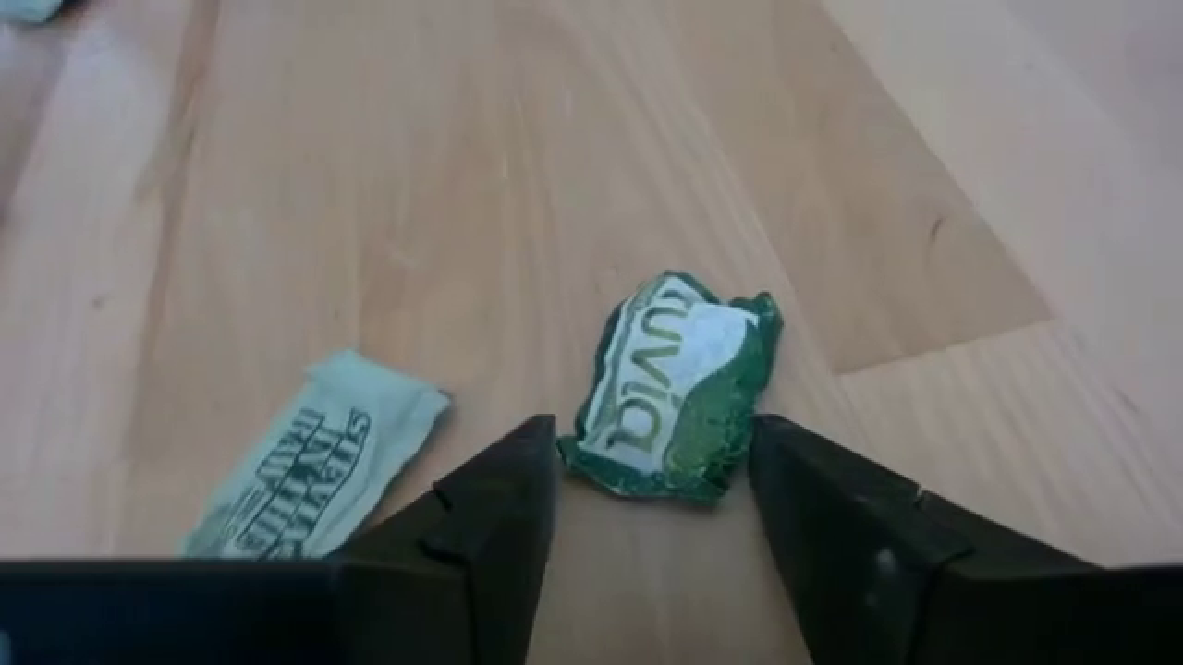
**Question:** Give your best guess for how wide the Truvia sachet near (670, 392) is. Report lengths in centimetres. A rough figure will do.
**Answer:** 3 cm

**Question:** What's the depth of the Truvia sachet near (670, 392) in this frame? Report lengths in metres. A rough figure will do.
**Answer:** 0.11 m

